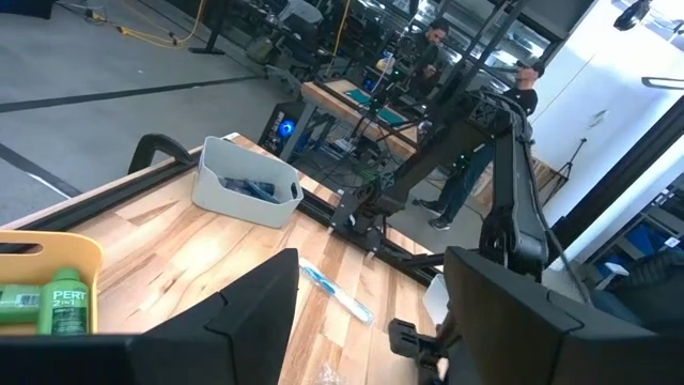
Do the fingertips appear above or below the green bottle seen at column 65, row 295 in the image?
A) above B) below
A
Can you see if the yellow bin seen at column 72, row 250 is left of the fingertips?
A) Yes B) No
A
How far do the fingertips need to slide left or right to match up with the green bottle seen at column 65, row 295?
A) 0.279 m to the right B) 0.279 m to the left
B
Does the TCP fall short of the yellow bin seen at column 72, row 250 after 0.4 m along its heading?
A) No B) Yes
A
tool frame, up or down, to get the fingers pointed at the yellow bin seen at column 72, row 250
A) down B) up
A
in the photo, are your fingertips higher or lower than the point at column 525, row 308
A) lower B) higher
B
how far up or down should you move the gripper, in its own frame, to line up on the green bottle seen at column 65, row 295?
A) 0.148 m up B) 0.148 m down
B
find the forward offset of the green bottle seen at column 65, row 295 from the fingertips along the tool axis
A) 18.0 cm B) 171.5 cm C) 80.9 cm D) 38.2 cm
A
